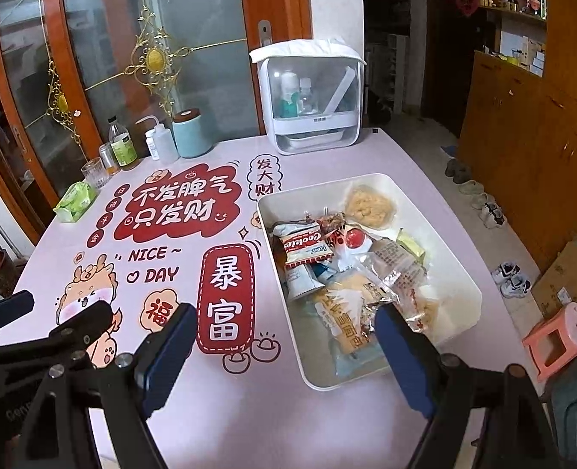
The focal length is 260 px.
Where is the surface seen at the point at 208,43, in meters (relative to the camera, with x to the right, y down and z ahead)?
(-0.240, -0.573, 0.606)

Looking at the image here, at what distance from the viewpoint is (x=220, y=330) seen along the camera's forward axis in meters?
0.36

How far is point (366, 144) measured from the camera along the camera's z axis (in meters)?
0.72

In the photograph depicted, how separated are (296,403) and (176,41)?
92.2 cm

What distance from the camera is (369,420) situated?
0.831 feet

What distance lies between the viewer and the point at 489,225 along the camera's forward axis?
139.2 cm

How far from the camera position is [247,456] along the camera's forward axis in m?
0.23

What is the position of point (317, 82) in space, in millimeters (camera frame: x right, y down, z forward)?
(74, -382, 578)

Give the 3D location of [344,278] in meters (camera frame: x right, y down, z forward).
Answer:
(0.080, 0.064, 0.367)

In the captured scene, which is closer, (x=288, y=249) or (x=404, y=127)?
(x=288, y=249)

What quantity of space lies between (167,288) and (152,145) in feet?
1.79

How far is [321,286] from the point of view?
12.74 inches

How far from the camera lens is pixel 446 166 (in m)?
1.94

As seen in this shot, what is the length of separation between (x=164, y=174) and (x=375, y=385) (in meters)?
0.73

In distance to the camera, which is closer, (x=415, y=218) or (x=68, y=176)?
(x=415, y=218)

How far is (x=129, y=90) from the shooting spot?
0.66m

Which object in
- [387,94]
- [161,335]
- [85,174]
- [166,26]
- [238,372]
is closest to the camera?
[161,335]

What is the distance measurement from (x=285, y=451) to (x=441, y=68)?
11.249ft

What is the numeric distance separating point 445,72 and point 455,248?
2.95 metres

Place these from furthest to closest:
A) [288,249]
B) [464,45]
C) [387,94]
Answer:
1. [387,94]
2. [464,45]
3. [288,249]

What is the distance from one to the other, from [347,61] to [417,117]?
112.04 inches

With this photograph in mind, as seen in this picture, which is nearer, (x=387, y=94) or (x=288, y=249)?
(x=288, y=249)

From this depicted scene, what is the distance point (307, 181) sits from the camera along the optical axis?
0.60 metres
